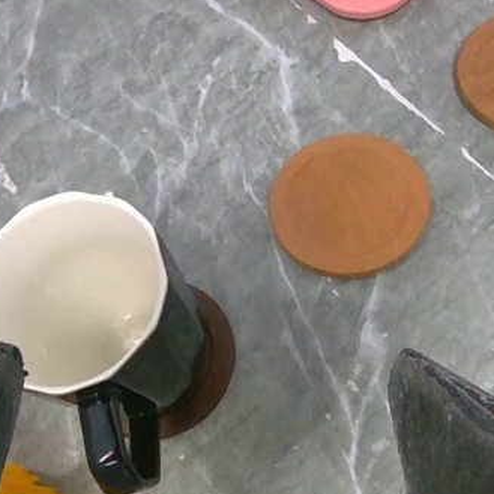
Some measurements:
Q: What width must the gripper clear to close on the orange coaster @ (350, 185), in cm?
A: 8.9 cm.
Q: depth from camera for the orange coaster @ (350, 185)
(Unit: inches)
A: 14.6 in.
